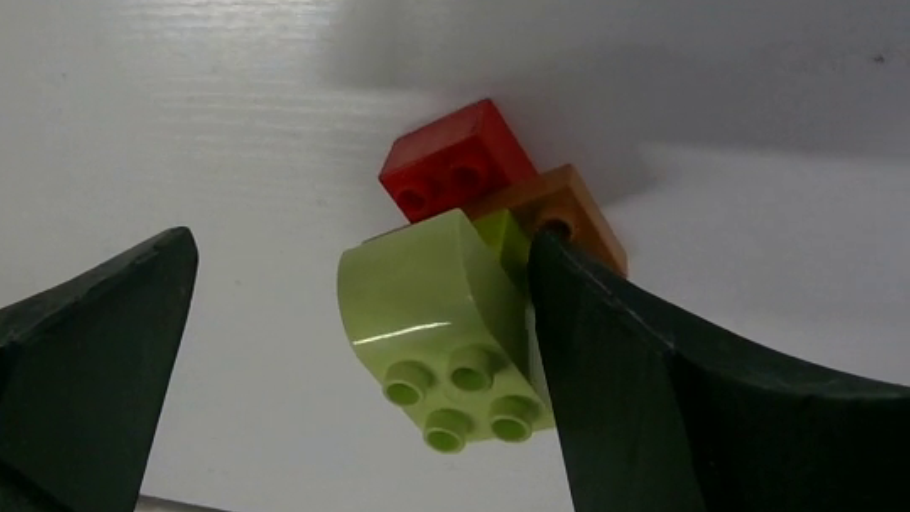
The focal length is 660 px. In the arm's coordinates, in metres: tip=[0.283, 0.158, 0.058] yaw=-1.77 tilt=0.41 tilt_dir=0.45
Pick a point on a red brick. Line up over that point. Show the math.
Red brick: pixel (458, 159)
Where the gripper would land: (359, 246)
Offset right in the image ≈ 0.017 m
Offset up in the image ≈ 0.010 m
Image right, in the arm's axes = (cos(yaw), sin(yaw)) = (cos(-1.77), sin(-1.77)) = (-0.198, -0.980)
Image up, in the arm's axes = (-sin(yaw), cos(yaw)) = (0.980, -0.198)
Move = offset right × image right + offset up × image up = 0.017 × (-0.198, -0.980) + 0.010 × (0.980, -0.198) = (0.006, -0.019) m
New position = tip + move = (0.283, 0.158) + (0.006, -0.019) = (0.289, 0.139) m
Distance to move = √(0.006² + (-0.019)²) = 0.01992 m
Lined up before moving (within 0.02 m)? 0.01992 < 0.02, so yes
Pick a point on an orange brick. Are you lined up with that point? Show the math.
Orange brick: pixel (568, 212)
Where the gripper would land: (359, 246)
Offset right in the image ≈ 0.045 m
Offset up in the image ≈ 0.003 m
Image right, in the arm's axes = (cos(yaw), sin(yaw)) = (cos(-1.77), sin(-1.77)) = (-0.198, -0.980)
Image up, in the arm's axes = (-sin(yaw), cos(yaw)) = (0.980, -0.198)
Move = offset right × image right + offset up × image up = 0.045 × (-0.198, -0.980) + 0.003 × (0.980, -0.198) = (-0.006, -0.045) m
New position = tip + move = (0.283, 0.158) + (-0.006, -0.045) = (0.277, 0.113) m
Distance to move = √((-0.006)² + (-0.045)²) = 0.045 m
Lined up (within 0.02 m)? 0.045 ≥ 0.02, so no
